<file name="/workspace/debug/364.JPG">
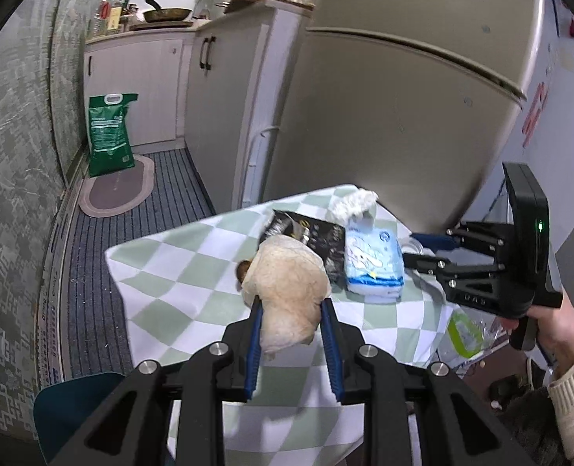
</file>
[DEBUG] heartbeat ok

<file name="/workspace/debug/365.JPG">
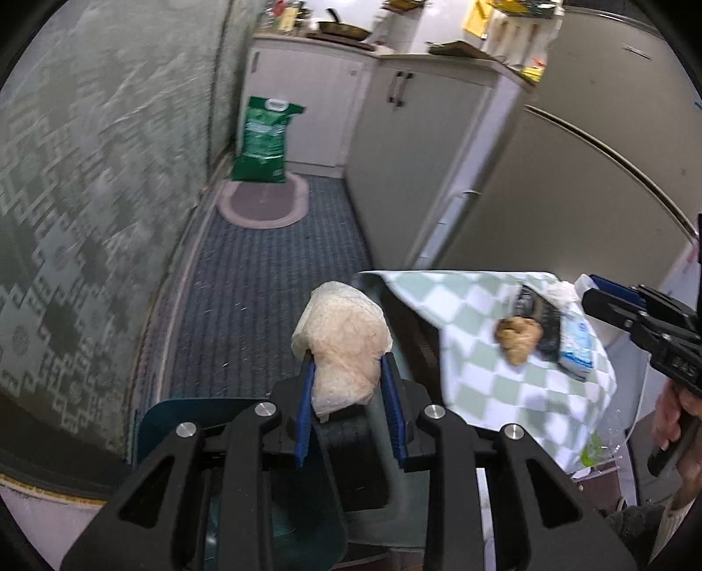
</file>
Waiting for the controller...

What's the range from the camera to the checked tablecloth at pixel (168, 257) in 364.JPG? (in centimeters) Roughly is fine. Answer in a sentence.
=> The checked tablecloth at pixel (168, 257) in 364.JPG lies at roughly 18 centimeters from the camera.
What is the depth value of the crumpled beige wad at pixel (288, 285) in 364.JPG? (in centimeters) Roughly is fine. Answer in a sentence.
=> Looking through the camera, the crumpled beige wad at pixel (288, 285) in 364.JPG is about 12 centimeters away.
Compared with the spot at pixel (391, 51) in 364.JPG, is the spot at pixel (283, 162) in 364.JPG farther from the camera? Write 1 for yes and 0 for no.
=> 1
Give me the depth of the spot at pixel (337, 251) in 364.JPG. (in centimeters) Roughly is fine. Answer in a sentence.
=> The range from the camera to the spot at pixel (337, 251) in 364.JPG is 21 centimeters.
